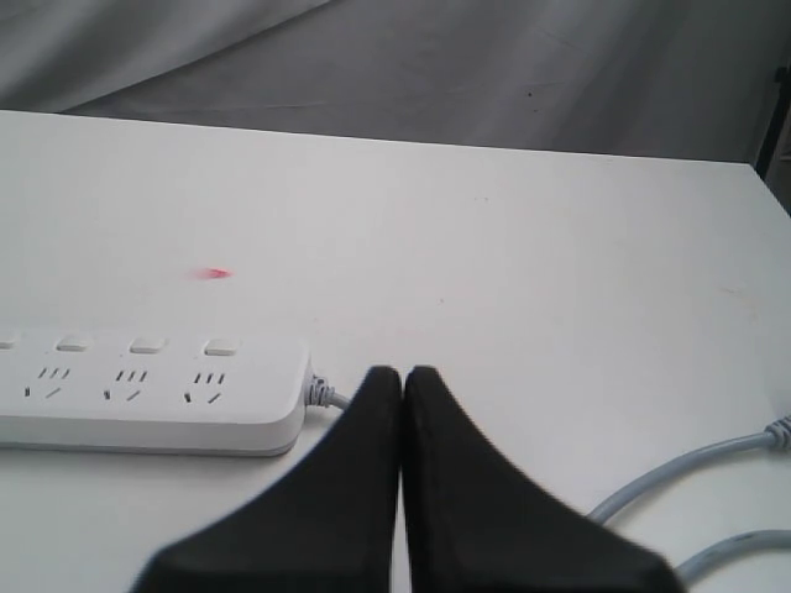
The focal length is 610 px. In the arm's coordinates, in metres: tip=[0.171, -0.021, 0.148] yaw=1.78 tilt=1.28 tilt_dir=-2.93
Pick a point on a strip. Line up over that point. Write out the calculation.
Strip: pixel (148, 389)
Spot straight below the gripper: below the picture
Offset right in the picture ≈ -0.126 m
Offset up in the picture ≈ 0.142 m
Picture right, in the arm's axes = (cos(yaw), sin(yaw)) = (cos(1.78), sin(1.78)) = (-0.208, 0.978)
Picture up, in the arm's axes = (-sin(yaw), cos(yaw)) = (-0.978, -0.208)
Move = offset right * picture right + offset up * picture up = -0.126 * (-0.208, 0.978) + 0.142 * (-0.978, -0.208) = (-0.113, -0.153) m
Target = tip + move = (0.171, -0.021) + (-0.113, -0.153) = (0.058, -0.174) m
Length of the move = sqrt((-0.113)^2 + (-0.153)^2) = 0.190 m
Already lined up (within 0.02 m)? 0.190 >= 0.02, so no
